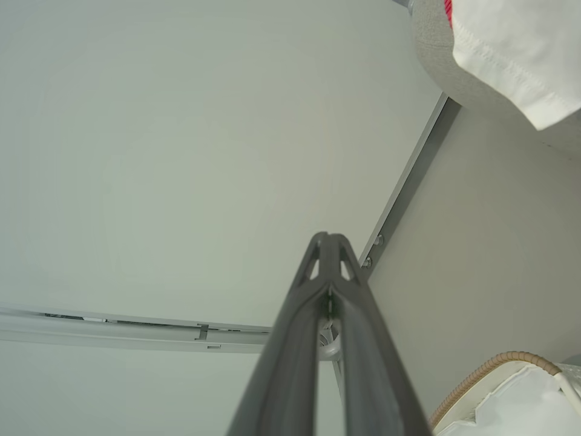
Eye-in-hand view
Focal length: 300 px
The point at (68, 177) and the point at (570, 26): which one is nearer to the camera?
The point at (570, 26).

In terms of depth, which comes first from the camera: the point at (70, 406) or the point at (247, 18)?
The point at (247, 18).

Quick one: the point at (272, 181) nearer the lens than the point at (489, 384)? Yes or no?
No.

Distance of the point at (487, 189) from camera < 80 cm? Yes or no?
Yes.

